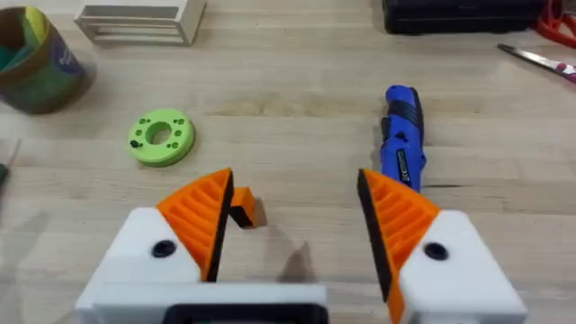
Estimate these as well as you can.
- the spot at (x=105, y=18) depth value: 54.3 centimeters
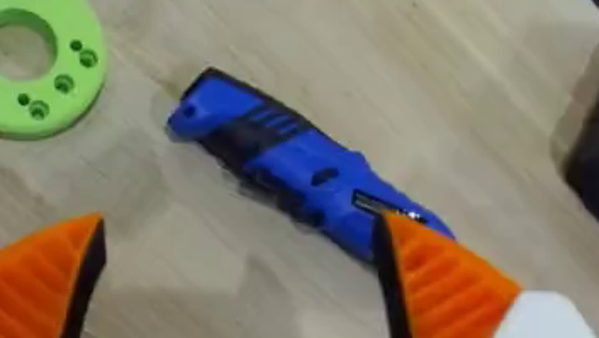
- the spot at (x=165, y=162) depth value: 34.7 centimeters
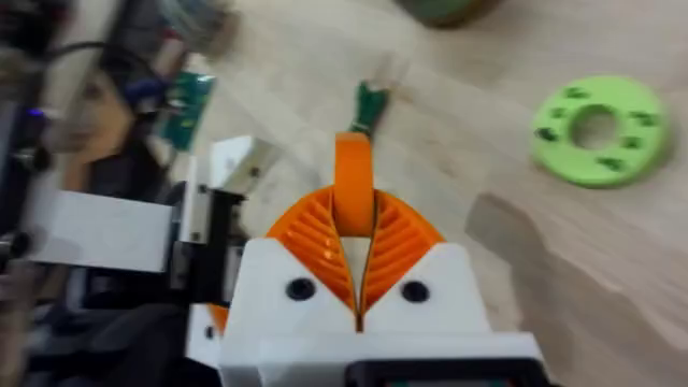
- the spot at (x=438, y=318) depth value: 12.7 centimeters
